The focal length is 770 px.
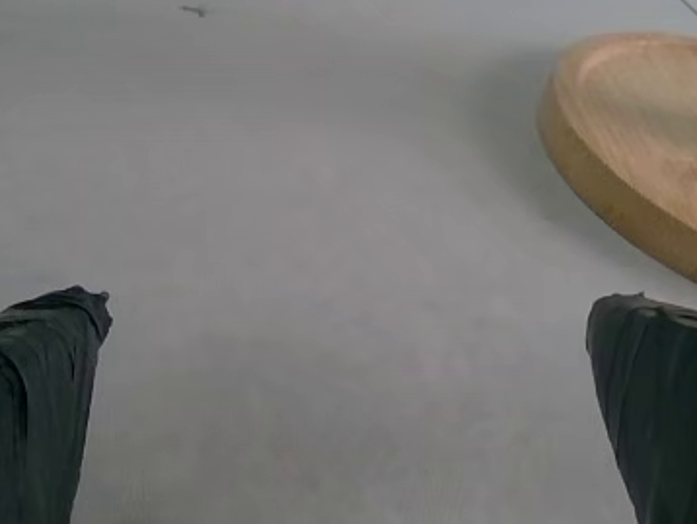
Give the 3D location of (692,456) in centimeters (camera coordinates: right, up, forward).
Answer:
(3.4, -1.9, 7.9)

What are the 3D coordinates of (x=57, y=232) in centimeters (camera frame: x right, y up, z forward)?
(-6.2, 0.6, 15.7)

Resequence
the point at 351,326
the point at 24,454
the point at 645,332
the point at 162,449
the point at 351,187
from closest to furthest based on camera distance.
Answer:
the point at 24,454, the point at 645,332, the point at 162,449, the point at 351,326, the point at 351,187

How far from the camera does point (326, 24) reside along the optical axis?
24.7cm

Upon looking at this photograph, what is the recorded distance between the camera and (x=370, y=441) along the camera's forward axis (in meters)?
0.14

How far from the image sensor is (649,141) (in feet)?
0.72

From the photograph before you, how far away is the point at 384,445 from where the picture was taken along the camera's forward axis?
0.14 m

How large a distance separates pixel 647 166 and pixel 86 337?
6.50 inches

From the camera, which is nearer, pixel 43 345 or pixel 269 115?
pixel 43 345

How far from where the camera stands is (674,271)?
198 millimetres

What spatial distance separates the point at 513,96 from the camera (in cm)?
24.2

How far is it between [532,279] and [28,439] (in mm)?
136

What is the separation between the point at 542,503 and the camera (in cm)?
13.9

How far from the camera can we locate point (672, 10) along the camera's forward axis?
0.32 meters

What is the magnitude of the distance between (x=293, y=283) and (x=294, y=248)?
0.01 metres

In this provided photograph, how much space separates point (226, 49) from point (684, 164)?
0.13 metres

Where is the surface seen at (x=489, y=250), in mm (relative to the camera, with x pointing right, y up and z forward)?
(33, 3, 187)

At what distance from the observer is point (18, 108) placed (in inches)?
7.20

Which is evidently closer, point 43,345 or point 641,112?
point 43,345

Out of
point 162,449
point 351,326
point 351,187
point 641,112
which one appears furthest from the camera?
point 641,112

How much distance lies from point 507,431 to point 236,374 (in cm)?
5.2

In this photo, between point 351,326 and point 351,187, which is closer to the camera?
point 351,326

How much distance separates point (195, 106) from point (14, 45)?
0.05m
